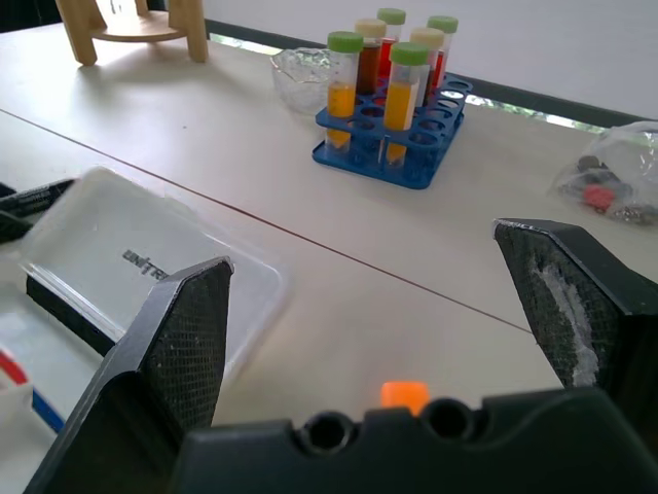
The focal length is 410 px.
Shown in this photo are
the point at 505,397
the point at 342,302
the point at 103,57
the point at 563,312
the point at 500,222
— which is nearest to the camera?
the point at 505,397

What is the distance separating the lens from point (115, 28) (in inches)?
24.34

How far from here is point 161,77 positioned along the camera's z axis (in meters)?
0.600

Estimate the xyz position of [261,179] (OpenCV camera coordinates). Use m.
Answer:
(-0.065, -0.068, 0.415)

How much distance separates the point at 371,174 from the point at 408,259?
0.419 feet

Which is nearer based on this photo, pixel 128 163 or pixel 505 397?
pixel 505 397

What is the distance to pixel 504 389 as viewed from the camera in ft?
0.843

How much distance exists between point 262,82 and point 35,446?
0.557m

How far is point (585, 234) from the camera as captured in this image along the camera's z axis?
75 mm

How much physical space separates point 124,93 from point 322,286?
16.92 inches

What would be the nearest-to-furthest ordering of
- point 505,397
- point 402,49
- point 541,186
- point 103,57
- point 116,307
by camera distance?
point 505,397 → point 116,307 → point 402,49 → point 541,186 → point 103,57

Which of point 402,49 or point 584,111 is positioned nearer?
point 402,49

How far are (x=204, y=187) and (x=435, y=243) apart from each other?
0.225 meters

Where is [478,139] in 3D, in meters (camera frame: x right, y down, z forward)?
(0.206, -0.144, 0.544)

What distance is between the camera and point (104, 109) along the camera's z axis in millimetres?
497

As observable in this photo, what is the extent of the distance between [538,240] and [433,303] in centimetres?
23.4

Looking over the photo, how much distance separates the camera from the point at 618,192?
40.8 centimetres

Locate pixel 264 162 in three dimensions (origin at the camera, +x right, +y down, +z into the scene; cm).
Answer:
(-6.6, -9.2, 44.2)

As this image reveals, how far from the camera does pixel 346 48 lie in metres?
0.381

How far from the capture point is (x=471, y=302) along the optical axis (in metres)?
0.313

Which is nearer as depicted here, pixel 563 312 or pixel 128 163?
pixel 563 312

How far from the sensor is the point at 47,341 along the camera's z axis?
241 mm

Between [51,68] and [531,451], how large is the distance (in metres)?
0.733
